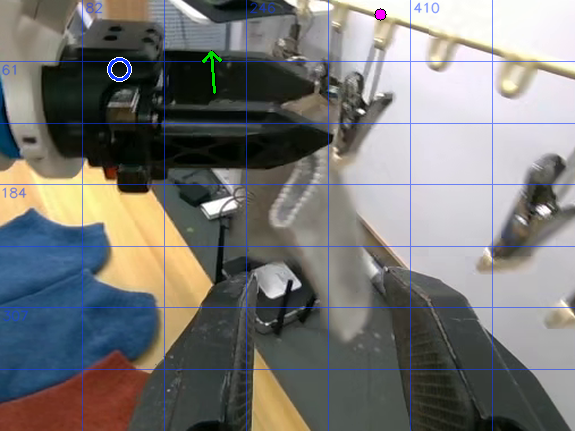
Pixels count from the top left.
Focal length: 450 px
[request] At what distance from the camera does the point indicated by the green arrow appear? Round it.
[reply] ~21 cm
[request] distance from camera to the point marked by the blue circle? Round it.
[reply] ~17 cm
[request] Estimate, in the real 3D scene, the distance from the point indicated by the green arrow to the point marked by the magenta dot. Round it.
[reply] ~9 cm
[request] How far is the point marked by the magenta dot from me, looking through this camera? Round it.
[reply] ~22 cm
